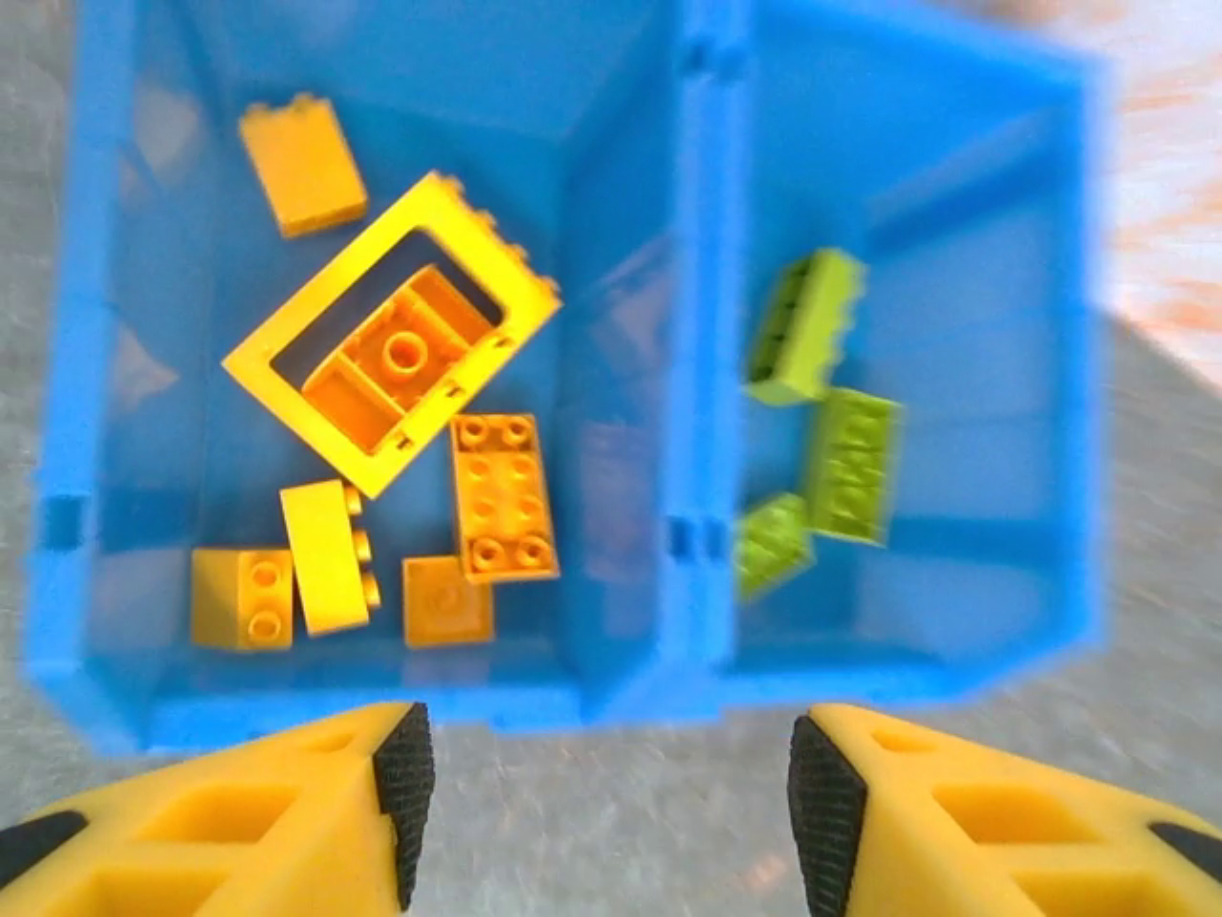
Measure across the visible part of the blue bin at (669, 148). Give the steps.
Actual span ≈ 30.1 cm
Opposite edges: (52, 375), (1093, 375)
Span in the image = 1093 - 52 = 1041 px
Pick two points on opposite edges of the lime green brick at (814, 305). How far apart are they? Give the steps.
Actual span ≈ 6.9 cm
Opposite edges: (775, 403), (837, 251)
Span in the image = √((837 - 775)² + (403 - 251)²) = 164 px
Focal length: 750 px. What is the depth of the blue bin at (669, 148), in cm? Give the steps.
Depth = focal length × actual span / span in the image = 750 × 30.1 / 1041 = 21.7 cm
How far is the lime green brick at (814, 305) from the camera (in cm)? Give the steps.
Depth = focal length × actual span / span in the image = 750 × 6.9 / 164 = 31.6 cm
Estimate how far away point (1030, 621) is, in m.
0.266
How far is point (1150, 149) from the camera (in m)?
0.328
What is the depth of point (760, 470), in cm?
33.5
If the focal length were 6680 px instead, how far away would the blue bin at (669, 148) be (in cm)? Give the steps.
Depth = focal length × actual span / span in the image = 6680 × 30.1 / 1041 = 193.1 cm
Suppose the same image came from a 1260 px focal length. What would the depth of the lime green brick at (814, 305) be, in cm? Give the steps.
Depth = focal length × actual span / span in the image = 1260 × 6.9 / 164 = 53.0 cm
